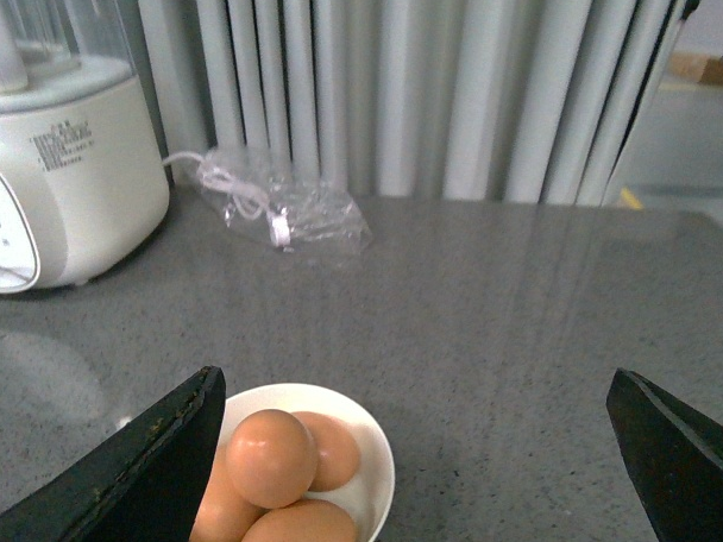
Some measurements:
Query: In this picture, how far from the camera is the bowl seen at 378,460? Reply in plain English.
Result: About 0.256 m from the camera.
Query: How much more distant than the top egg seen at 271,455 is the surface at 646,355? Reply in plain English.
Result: Depth difference is 0.168 m.
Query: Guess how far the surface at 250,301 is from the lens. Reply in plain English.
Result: Depth: 0.437 m.
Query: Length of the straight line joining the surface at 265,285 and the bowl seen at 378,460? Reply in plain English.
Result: Just about 0.242 m.
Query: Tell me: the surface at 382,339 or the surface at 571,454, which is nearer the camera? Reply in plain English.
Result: The nearer one is the surface at 571,454.
